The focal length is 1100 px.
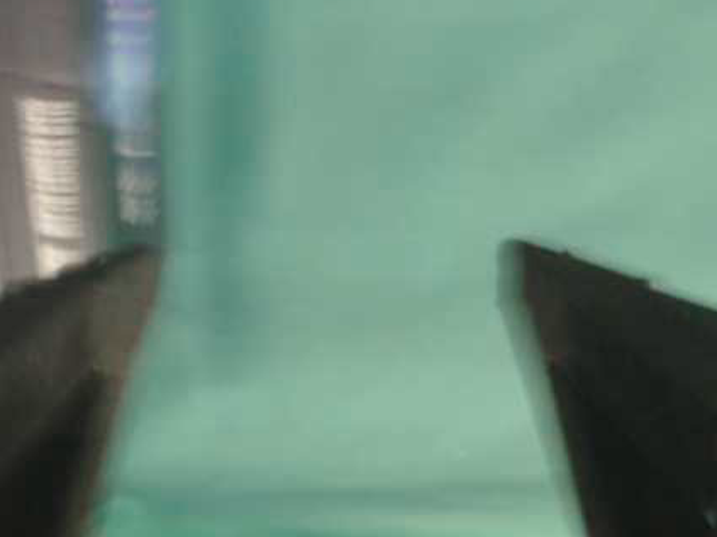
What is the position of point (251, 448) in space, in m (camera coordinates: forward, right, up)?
(0.420, -0.040, -0.068)

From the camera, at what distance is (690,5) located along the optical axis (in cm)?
33.9

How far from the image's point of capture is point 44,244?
28.2 cm

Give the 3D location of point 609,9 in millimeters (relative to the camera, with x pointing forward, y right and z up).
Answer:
(341, 78, 80)

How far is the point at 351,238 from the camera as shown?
0.38 meters

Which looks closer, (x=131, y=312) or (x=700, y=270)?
(x=131, y=312)

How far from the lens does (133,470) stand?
1.393 ft

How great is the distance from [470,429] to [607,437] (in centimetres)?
28.3

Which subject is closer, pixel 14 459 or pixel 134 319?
pixel 14 459

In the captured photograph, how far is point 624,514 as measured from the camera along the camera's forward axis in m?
0.13

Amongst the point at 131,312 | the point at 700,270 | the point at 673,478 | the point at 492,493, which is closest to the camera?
the point at 673,478

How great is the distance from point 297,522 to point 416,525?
0.05 m

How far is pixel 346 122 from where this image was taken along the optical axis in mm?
361

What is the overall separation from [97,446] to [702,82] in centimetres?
26.8

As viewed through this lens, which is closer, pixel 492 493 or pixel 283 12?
pixel 283 12

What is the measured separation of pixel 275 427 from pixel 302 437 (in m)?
0.01

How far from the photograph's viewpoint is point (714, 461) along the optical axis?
0.324ft

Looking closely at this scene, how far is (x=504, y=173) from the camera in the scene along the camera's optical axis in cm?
36.6

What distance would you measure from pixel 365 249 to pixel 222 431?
0.09 meters

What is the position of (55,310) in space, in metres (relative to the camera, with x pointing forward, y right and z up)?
(0.121, -0.033, -0.005)

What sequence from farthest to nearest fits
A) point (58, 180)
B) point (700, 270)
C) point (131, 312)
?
point (700, 270) → point (58, 180) → point (131, 312)

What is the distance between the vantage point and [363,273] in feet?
1.26

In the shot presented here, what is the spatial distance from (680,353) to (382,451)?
1.041 ft
